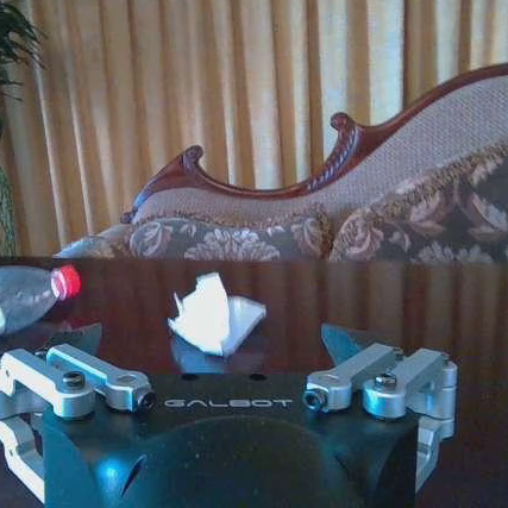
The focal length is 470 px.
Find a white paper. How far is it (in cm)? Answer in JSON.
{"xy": [214, 320], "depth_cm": 38.3}
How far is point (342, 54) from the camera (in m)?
2.070
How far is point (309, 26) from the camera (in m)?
2.097
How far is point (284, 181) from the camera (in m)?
2.291
